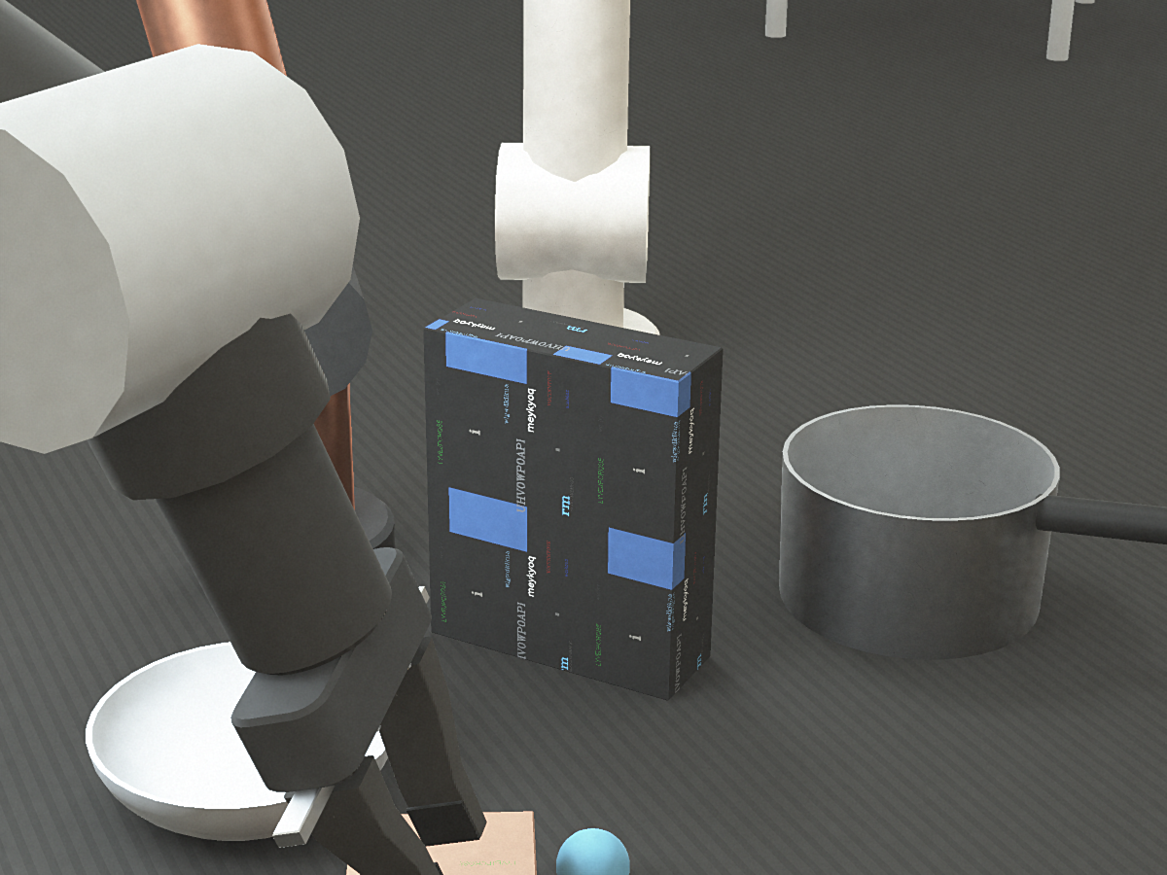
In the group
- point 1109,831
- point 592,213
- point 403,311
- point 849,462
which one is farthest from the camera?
point 403,311

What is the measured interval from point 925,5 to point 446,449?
6.375 ft

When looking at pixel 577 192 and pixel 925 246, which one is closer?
pixel 577 192

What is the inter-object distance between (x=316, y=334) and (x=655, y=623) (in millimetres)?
265

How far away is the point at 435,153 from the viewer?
2.169 metres

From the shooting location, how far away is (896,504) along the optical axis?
1.327 meters

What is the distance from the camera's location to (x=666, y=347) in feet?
3.627

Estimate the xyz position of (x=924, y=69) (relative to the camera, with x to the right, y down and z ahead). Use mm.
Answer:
(438, -473, 2538)

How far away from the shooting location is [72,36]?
8.737ft

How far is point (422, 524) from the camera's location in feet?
4.420

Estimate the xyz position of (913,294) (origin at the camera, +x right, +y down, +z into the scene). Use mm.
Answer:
(296, -129, 1773)

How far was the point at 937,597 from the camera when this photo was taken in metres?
1.170

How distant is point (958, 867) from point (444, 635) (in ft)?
1.172

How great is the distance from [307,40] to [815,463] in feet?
5.124

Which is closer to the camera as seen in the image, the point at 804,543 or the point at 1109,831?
the point at 1109,831

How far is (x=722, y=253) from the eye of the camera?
6.136ft

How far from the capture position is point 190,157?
0.562 m
